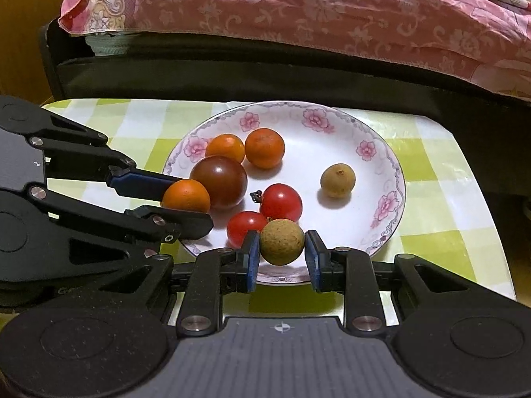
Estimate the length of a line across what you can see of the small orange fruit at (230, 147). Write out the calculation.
Actual size ≈ 3.1 cm
Edge pixels: (208, 143), (244, 150)
Size in the image = √((244 − 208)² + (150 − 143)²) = 37 px
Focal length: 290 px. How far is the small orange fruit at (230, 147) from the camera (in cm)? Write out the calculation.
Depth = focal length × actual size / size in the image = 290 × 3.1 / 37 = 24.3 cm
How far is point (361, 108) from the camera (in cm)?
32.2
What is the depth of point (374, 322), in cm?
5.6
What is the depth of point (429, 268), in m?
0.077
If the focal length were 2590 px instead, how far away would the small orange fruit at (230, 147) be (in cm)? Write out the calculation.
Depth = focal length × actual size / size in the image = 2590 × 3.1 / 37 = 217.0 cm
